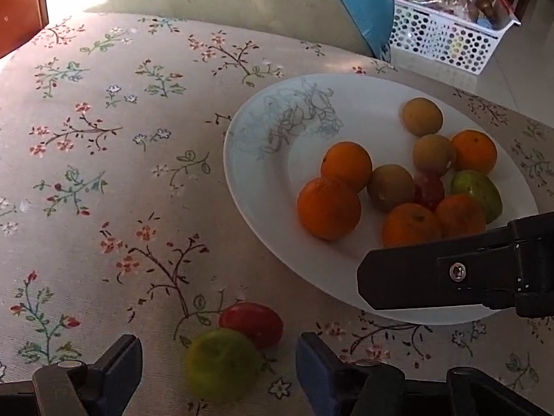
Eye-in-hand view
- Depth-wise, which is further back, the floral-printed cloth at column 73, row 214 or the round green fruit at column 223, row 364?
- The floral-printed cloth
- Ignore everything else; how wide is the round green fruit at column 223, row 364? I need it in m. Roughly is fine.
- ~0.03 meters
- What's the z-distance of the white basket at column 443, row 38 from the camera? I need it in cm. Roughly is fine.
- ~105 centimeters
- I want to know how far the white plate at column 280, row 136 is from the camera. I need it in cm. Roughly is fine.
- ~27 centimeters
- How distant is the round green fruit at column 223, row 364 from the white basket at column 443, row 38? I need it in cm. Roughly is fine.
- ~123 centimeters
